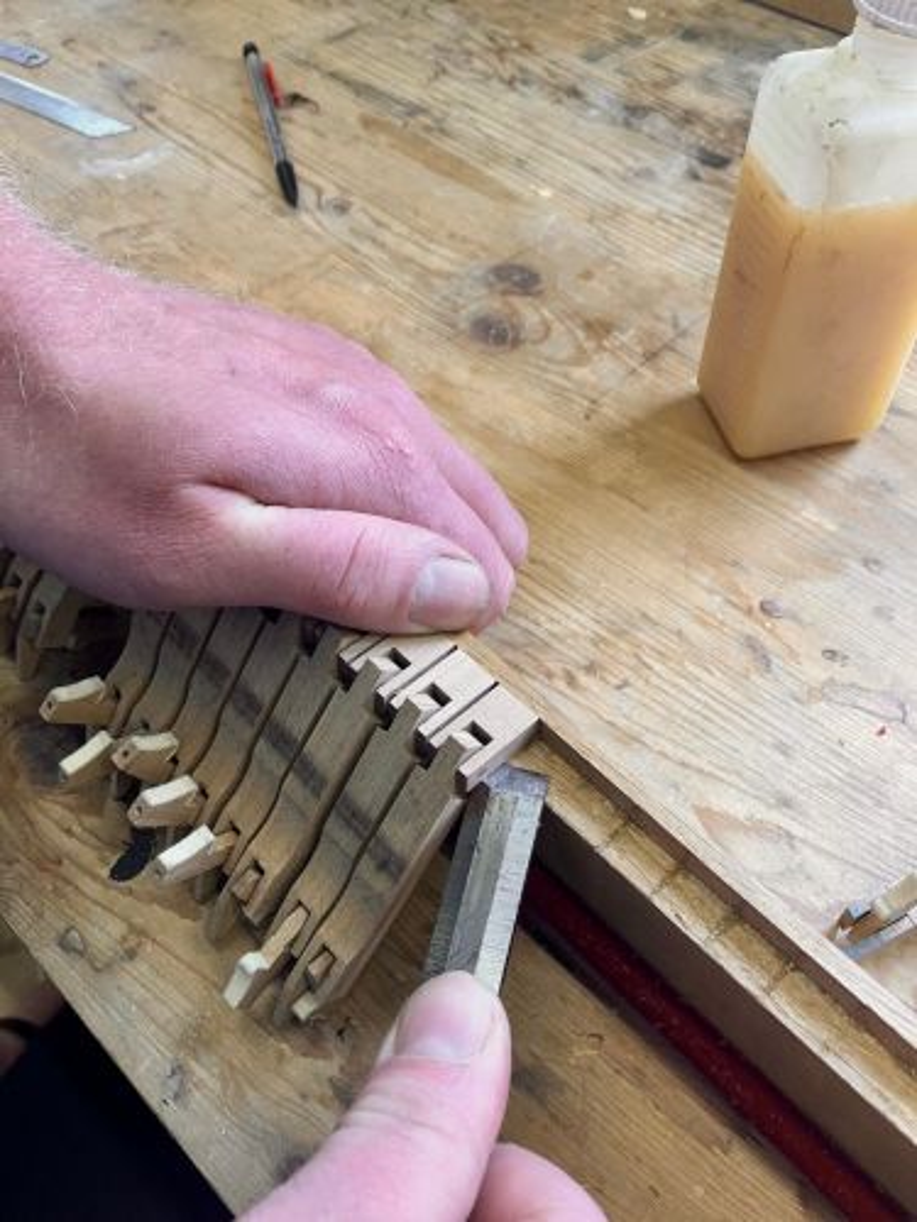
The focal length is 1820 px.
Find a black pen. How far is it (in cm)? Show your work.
Location: (270, 123)
Opposite edges: (248, 42), (294, 206)
Size in pixels = sqrt((294 - 248)**2 + (206 - 42)**2) = 170 px
True size ~ 8.3 cm
Depth = focal length * true size / size in pixels = 1820 * 8.3 / 170 = 88.9 cm
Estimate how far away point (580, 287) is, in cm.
81.0
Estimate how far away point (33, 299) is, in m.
0.64
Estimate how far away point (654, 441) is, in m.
0.74
